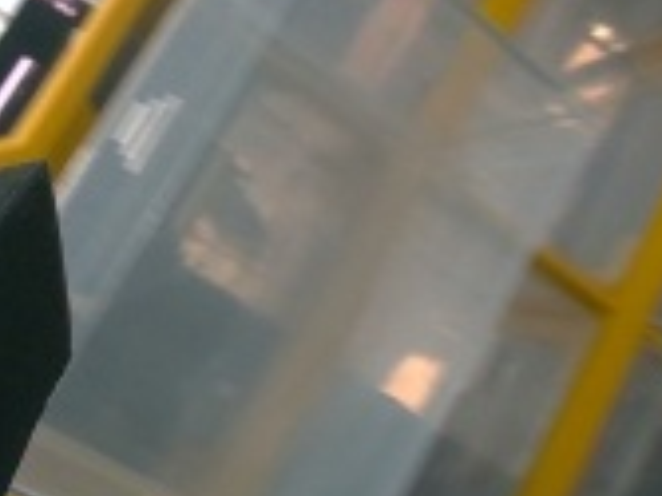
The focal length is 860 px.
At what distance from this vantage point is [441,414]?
25.6 cm

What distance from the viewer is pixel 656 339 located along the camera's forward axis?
0.288 m

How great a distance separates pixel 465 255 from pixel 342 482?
0.078 m

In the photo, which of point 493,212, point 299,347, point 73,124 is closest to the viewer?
point 73,124

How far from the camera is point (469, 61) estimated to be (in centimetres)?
26.4

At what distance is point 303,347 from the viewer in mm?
242

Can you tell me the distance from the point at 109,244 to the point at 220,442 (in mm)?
61

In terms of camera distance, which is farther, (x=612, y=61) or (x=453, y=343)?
(x=612, y=61)

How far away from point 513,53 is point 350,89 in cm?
5.7

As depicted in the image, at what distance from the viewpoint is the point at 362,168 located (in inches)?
9.91

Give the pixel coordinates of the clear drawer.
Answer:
(327, 216)

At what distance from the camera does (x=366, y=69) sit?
0.825ft

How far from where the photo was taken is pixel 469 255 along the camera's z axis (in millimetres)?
265

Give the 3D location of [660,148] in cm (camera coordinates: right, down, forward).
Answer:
(11.2, -3.4, 29.8)

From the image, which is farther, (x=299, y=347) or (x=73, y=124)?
(x=299, y=347)

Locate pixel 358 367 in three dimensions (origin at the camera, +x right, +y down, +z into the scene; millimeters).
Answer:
(8, 35, 248)

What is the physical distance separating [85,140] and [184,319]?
5.3 centimetres

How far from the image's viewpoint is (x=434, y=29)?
25.9cm
